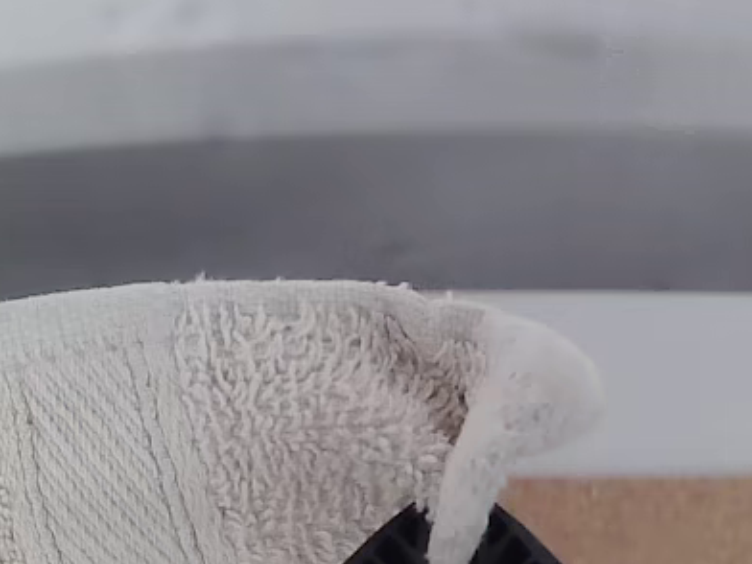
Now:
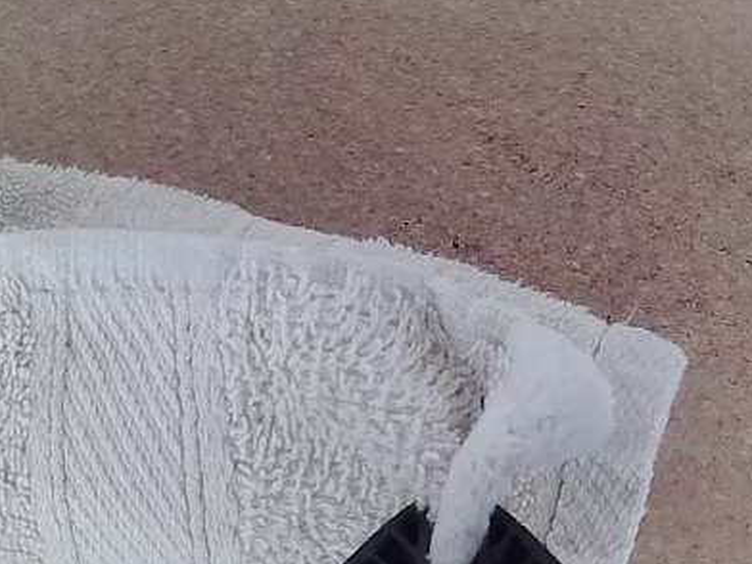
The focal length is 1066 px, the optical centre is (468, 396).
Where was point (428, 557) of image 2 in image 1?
moved
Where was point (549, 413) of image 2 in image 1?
moved
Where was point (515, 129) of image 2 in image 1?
out of view
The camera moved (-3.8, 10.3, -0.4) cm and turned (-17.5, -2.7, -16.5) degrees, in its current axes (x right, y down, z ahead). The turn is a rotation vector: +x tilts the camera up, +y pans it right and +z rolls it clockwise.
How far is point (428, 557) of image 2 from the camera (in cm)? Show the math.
Match in image 1: it moved, so can't triangulate
Depth ≈ 14.7 cm
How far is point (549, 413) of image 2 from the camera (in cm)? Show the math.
Match in image 1: it moved, so can't triangulate
Depth ≈ 16.5 cm
